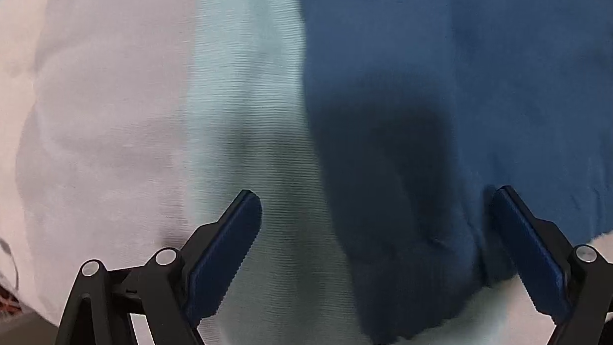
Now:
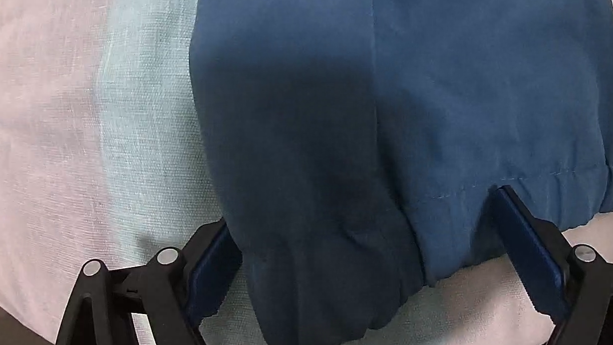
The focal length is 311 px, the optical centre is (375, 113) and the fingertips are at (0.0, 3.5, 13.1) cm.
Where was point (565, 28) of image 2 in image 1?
[595, 58]
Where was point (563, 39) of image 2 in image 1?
[594, 67]
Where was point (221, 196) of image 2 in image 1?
[333, 218]
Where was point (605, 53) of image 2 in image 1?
out of view
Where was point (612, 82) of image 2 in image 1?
out of view
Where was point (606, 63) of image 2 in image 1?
out of view
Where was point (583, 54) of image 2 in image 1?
[610, 80]
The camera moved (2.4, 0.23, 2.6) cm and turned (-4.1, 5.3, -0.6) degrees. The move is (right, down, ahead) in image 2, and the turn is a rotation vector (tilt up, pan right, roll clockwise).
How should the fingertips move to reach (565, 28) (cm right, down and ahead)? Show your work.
In image 1: (595, 58)
Lens distortion: too large to triangulate
Estimated depth ~ 13.9 cm
Right of the camera ~ 10.2 cm
Down from the camera ~ -4.6 cm
From the fingertips = (right, down, depth) - fingertips = (10.2, -4.6, 13.9) - (0.0, 3.5, 13.1) = (10.2, -8.1, 0.8) cm
Is that point where the fingertips would close? no
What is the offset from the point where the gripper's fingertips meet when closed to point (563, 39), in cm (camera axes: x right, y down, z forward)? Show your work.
In image 1: (594, 67)
Lens distortion: too large to triangulate
Estimated depth ~ 13.8 cm
Right of the camera ~ 9.9 cm
Down from the camera ~ -3.9 cm
From the fingertips = (right, down, depth) - fingertips = (9.9, -3.9, 13.8) - (0.0, 3.5, 13.1) = (9.9, -7.4, 0.7) cm
Is that point where the fingertips would close? no
